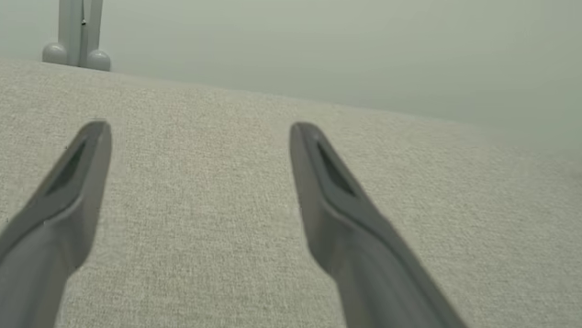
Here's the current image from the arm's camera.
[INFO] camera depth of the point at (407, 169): 0.373 meters
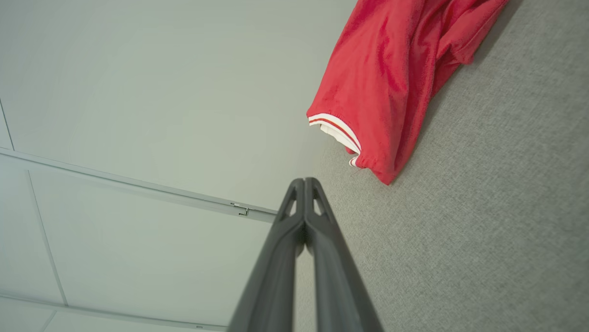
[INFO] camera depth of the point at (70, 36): 0.541 meters
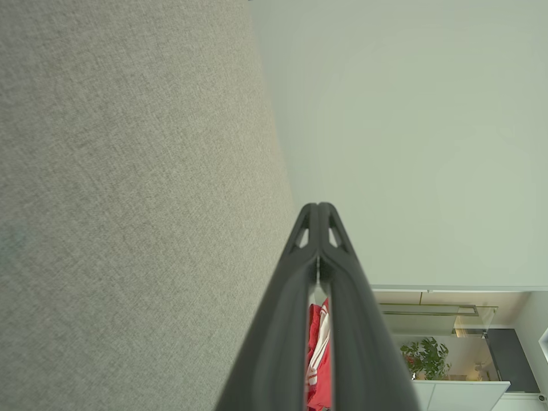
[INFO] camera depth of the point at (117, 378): 0.156 meters
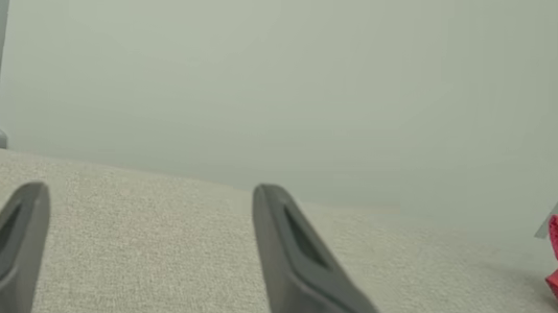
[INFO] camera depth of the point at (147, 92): 0.690 meters
